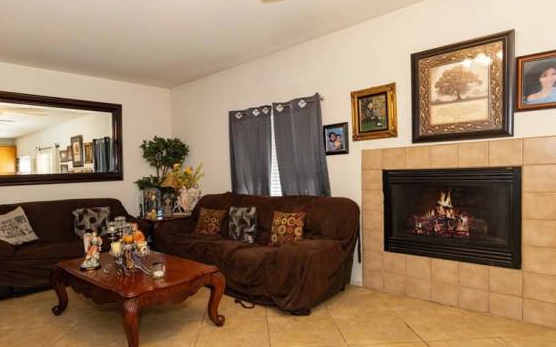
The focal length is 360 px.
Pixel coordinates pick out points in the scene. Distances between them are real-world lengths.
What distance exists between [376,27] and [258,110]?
5.24 ft

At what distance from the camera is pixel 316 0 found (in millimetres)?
3077

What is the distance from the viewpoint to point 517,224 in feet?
9.01

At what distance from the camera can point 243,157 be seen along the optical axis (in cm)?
461

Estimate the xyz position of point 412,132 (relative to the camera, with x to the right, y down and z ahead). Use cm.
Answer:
(119, -35, 327)

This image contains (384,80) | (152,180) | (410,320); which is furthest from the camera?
(152,180)

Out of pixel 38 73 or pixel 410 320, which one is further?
pixel 38 73

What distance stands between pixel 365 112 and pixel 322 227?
1193 millimetres

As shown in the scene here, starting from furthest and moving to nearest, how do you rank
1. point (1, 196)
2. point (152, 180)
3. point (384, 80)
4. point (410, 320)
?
point (152, 180)
point (1, 196)
point (384, 80)
point (410, 320)

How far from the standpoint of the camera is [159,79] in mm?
5237

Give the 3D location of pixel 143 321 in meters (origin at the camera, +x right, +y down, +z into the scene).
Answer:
(-1.08, 1.19, 2.78)

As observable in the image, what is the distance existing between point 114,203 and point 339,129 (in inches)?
123

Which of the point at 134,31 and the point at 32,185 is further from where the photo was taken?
the point at 32,185

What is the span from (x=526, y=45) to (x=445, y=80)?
566mm

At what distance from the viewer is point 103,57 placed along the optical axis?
165 inches

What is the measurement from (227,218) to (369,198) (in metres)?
1.64

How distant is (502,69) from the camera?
2826 mm

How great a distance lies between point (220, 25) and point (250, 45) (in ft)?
2.04

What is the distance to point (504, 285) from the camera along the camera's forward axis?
278 cm

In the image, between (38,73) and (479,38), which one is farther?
(38,73)

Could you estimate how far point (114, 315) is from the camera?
2.92 metres

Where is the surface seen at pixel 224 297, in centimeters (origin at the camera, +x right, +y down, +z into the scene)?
(-51, 119, 334)

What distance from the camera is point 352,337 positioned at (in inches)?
97.0
